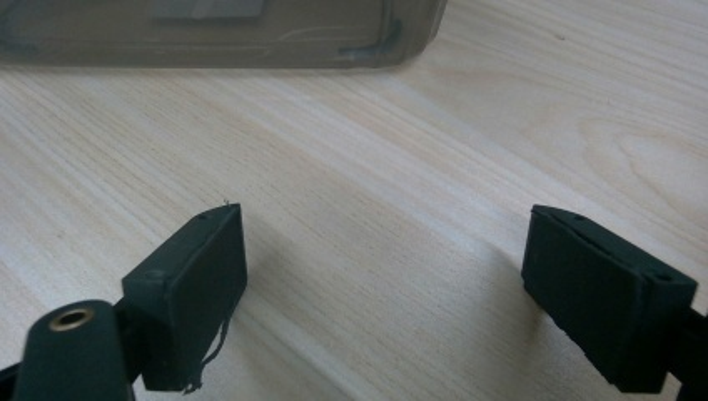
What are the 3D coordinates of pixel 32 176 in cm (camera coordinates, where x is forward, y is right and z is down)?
(12.0, -10.7, -0.8)

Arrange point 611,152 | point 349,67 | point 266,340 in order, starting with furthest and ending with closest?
point 349,67 → point 611,152 → point 266,340

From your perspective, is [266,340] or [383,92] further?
[383,92]

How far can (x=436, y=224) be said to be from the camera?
11.1 cm

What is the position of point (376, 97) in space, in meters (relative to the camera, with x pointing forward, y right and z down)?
(0.137, 0.009, -0.039)

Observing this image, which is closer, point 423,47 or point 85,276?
point 85,276

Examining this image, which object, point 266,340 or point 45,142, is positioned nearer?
point 266,340

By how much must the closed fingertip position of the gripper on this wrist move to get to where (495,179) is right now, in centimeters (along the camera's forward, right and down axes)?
(0.7, 3.8, -1.3)

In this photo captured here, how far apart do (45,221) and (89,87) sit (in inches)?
2.28

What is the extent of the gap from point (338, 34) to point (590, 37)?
10.7cm

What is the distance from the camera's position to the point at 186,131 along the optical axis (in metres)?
0.129

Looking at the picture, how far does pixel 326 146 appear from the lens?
12.6cm

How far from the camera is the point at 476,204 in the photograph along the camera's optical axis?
0.376 feet

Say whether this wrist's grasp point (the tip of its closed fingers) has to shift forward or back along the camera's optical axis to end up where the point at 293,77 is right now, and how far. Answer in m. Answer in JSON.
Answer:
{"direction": "forward", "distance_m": 0.030}

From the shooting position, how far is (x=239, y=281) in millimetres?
94

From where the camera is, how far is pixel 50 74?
14.3 centimetres

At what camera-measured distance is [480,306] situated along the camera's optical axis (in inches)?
3.91

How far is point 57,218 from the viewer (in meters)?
0.112

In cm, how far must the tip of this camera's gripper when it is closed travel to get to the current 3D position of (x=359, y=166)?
2.1

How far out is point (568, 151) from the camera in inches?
4.91

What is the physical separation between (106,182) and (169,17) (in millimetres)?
85

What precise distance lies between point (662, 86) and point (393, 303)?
5.39 inches

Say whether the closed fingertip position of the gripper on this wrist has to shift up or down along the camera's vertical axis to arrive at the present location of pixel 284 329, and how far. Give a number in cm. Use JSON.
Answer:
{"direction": "down", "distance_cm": 2.8}

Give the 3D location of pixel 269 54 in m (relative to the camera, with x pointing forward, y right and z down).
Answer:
(0.148, -0.034, -0.060)

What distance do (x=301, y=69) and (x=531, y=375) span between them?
128mm

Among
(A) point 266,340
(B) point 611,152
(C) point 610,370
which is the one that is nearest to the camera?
(C) point 610,370

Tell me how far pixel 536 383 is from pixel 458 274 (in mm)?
32
